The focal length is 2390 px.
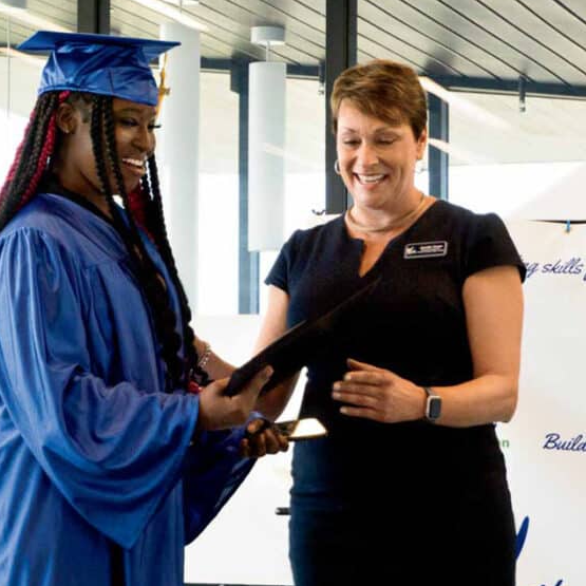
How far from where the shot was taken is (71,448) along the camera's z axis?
3.16m

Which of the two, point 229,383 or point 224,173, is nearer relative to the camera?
point 229,383

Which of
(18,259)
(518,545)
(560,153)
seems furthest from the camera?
(560,153)

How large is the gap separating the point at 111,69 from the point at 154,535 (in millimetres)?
703

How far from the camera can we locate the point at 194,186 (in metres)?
10.0

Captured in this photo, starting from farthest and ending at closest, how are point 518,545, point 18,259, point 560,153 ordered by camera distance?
1. point 560,153
2. point 518,545
3. point 18,259

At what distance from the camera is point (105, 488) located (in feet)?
10.6

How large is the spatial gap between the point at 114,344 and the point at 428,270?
82 cm

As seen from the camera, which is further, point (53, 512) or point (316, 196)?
point (316, 196)

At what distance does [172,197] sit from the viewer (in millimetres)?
9978

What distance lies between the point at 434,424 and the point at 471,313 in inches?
7.8

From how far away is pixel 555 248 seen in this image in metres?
7.01

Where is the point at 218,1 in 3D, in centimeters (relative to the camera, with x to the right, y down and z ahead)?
(-32, -126, 1033)

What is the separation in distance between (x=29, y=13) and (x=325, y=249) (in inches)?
252

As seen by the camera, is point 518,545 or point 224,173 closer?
point 518,545

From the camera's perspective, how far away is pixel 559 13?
973 centimetres

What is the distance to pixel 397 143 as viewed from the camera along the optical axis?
4111 mm

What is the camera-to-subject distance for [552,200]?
7.04 meters

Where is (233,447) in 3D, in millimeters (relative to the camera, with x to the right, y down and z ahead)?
(-92, 240, 3719)

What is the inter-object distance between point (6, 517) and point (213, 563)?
226 inches

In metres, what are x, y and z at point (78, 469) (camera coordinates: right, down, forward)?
(-0.29, 0.24, 3.19)

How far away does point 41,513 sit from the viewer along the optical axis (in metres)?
3.25

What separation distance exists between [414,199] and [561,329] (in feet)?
9.51
